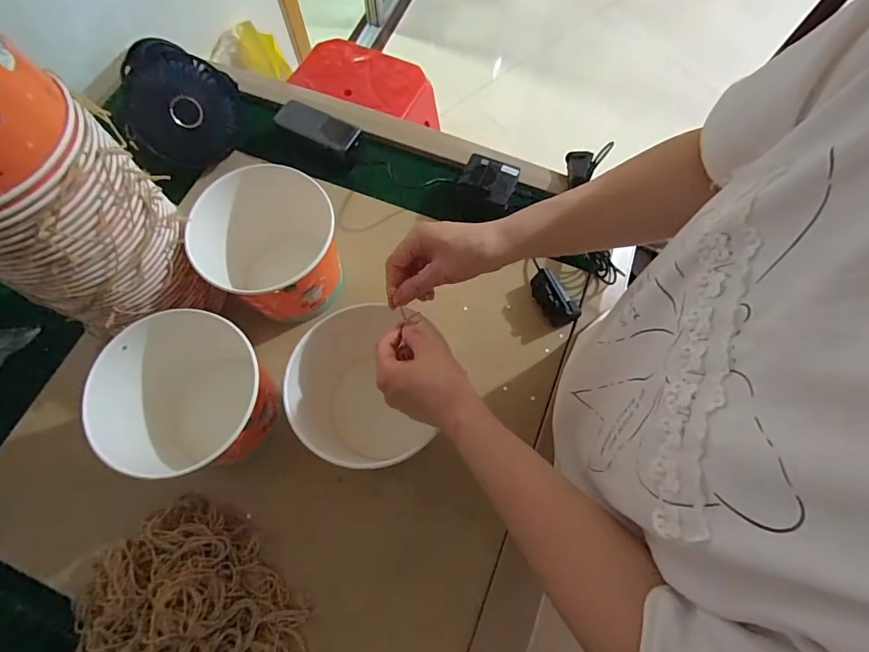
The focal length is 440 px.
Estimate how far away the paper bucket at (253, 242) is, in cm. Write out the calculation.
Opposite edges: (270, 163), (271, 319)
Real size ≈ 19.2 cm
Size in pixels = √((271 - 270)² + (319 - 163)²) = 156 px
Distance from the camera = focal length · real size / size in pixels = 440 · 19.2 / 156 = 54.2 cm
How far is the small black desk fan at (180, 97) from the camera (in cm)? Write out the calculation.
Opposite edges: (174, 44), (174, 172)
Real size ≈ 19.1 cm
Size in pixels = 172 - 44 = 128 px
Distance from the camera = focal length · real size / size in pixels = 440 · 19.1 / 128 = 65.7 cm
